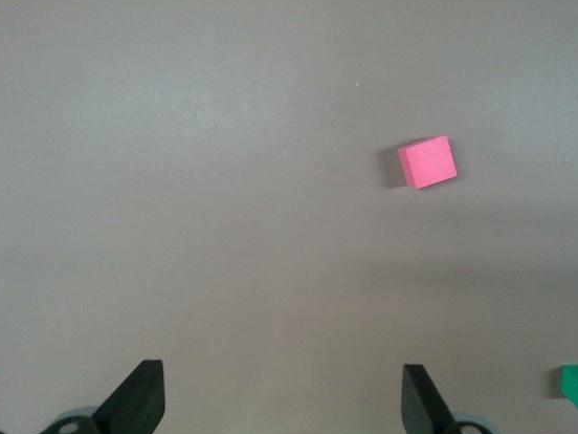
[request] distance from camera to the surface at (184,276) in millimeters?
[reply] 681
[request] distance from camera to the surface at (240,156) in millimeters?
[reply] 642
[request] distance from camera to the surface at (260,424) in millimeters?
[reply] 714
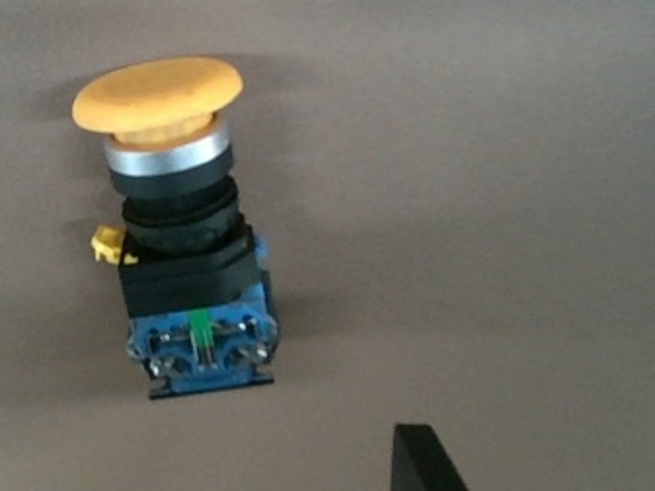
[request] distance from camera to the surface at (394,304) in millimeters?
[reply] 216
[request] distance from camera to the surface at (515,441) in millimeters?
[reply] 241
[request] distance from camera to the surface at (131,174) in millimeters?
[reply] 162
